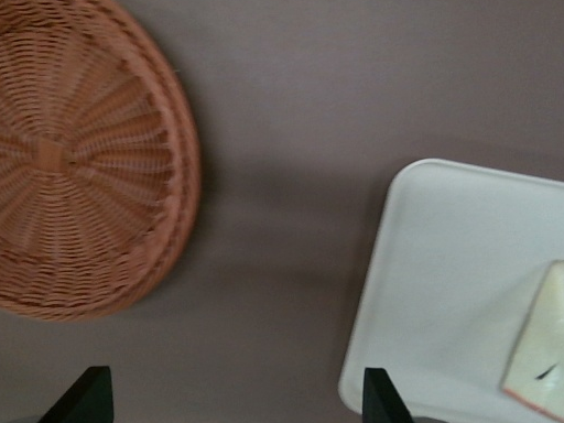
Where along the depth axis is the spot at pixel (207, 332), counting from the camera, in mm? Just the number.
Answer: 432
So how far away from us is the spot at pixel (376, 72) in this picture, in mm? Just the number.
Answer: 366
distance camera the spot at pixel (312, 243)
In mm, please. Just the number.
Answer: 403
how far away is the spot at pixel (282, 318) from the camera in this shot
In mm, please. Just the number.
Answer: 422
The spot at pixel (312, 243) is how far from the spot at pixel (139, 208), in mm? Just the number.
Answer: 165
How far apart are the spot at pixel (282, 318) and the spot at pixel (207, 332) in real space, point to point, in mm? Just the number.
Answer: 79
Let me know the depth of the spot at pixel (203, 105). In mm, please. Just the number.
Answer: 382
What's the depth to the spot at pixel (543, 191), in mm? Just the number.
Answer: 375
